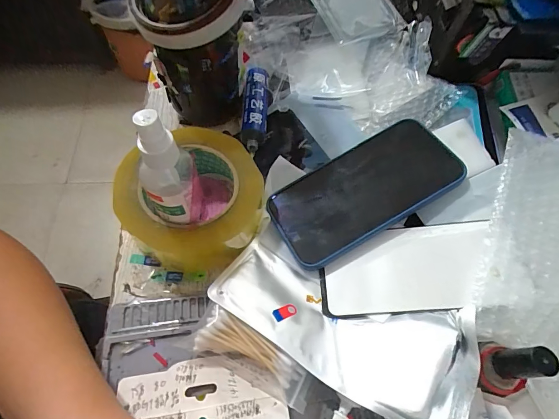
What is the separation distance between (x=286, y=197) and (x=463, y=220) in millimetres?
151

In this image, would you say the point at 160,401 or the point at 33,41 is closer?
the point at 160,401

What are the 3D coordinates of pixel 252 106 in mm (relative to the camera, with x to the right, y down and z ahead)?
(-27, -104, 345)

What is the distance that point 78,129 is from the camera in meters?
1.317

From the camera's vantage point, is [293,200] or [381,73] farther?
[381,73]

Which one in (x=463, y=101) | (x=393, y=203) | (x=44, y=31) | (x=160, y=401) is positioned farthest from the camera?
(x=44, y=31)

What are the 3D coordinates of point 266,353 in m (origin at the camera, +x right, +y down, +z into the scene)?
(-0.009, 0.101, 0.240)

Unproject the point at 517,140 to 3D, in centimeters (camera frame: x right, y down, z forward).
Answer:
(19.8, -5.7, 28.3)

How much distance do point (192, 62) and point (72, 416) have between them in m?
0.259

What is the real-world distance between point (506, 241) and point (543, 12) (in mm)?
180

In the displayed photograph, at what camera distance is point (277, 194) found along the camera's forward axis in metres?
0.314

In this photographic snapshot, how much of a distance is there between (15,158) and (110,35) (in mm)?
546

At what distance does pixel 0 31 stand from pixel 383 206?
1.648 meters

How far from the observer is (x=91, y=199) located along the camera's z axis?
113.2 cm

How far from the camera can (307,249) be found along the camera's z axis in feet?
0.944

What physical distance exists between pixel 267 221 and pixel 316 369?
0.411 feet

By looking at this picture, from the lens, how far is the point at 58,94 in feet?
4.413

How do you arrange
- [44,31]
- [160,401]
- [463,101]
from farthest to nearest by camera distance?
[44,31]
[463,101]
[160,401]

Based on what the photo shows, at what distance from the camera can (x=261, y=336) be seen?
0.786 ft

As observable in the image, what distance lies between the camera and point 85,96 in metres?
1.365

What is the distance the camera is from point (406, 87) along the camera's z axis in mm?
357

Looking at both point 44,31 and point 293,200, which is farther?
point 44,31

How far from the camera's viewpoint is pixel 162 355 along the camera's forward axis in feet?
0.847
